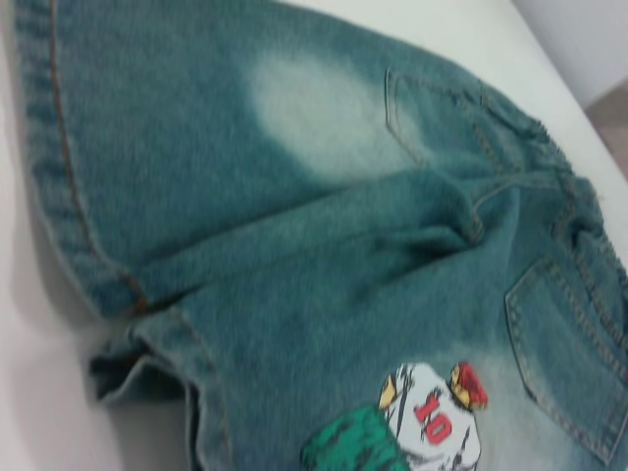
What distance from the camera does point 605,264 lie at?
50.9cm

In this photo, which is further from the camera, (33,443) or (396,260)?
(396,260)

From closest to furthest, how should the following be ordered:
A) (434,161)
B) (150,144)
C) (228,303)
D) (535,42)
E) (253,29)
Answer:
(228,303)
(150,144)
(253,29)
(434,161)
(535,42)

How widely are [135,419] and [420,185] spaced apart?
0.668ft

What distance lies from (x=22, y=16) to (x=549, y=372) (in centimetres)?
34.2

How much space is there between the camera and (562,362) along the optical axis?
0.393 metres

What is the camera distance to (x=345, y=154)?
352 mm

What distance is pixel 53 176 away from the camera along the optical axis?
21.2 centimetres

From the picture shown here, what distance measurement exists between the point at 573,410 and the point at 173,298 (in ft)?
0.925

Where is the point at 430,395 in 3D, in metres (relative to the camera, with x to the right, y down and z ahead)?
(0.059, 0.076, 0.289)

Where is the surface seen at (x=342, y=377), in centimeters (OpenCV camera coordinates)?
(1.5, 5.8, 25.1)

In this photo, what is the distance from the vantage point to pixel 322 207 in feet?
0.863

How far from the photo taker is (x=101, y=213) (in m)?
0.218

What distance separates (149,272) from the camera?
19.9 centimetres

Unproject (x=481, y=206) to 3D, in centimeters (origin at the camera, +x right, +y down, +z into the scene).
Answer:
(11.0, -2.1, 38.0)

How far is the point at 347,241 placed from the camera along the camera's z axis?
11.01 inches

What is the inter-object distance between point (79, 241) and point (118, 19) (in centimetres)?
12.3

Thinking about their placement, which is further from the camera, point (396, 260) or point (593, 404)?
point (593, 404)

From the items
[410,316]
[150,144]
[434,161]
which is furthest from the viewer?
[434,161]

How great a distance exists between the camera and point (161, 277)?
0.657ft

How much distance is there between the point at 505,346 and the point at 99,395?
251 mm

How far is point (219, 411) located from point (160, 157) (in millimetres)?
113

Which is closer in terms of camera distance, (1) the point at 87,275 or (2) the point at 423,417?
(1) the point at 87,275
